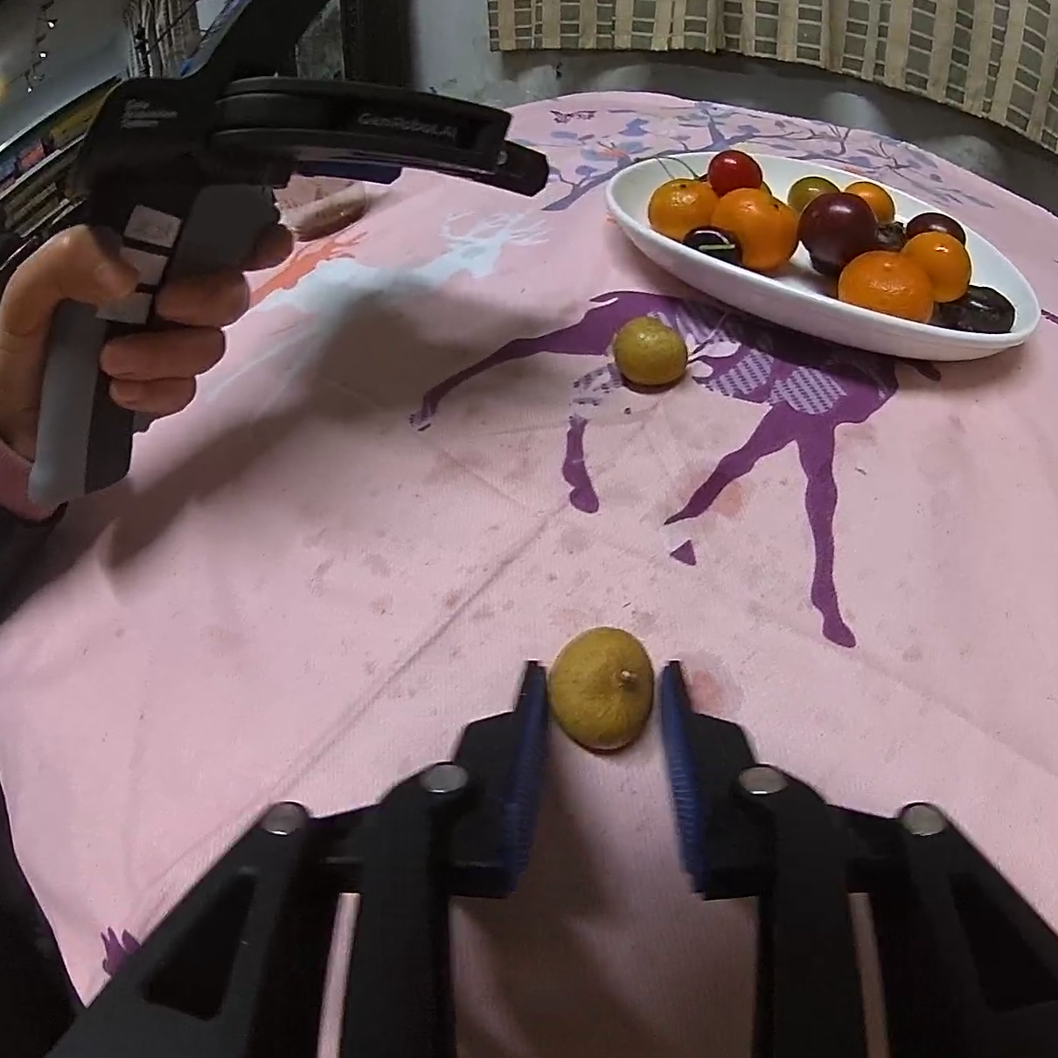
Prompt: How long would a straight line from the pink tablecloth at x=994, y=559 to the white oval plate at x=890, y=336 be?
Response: Approximately 9.2 centimetres.

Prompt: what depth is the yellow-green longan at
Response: Approximately 10.9 centimetres.

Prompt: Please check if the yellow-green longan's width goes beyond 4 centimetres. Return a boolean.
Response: False

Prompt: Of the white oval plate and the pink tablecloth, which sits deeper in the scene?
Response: The white oval plate.

